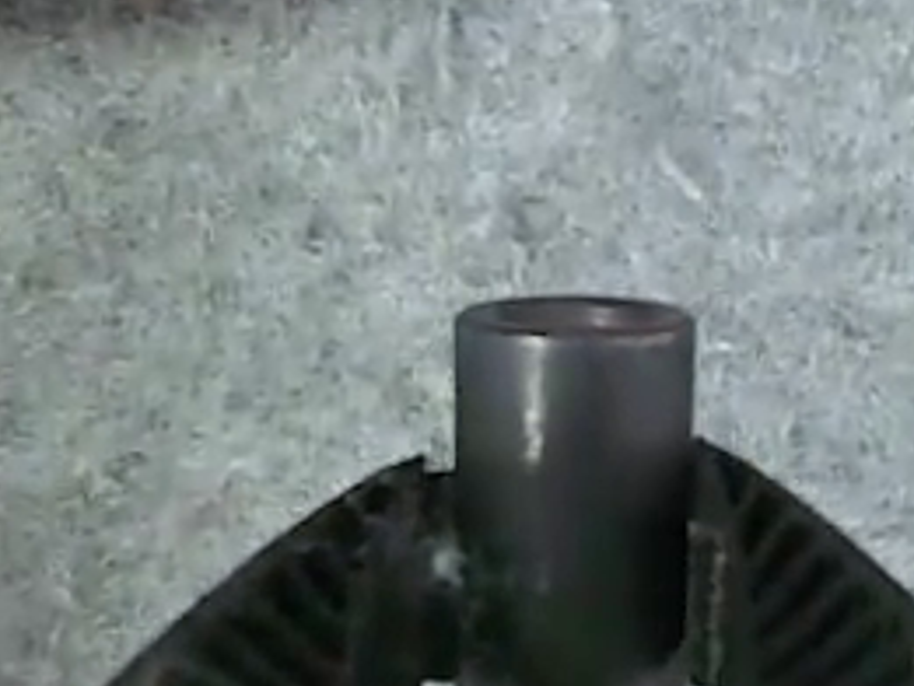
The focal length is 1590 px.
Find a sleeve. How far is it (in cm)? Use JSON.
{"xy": [569, 411], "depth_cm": 12.2}
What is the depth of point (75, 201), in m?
0.264
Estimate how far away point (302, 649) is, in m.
0.108
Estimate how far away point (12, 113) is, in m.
0.263
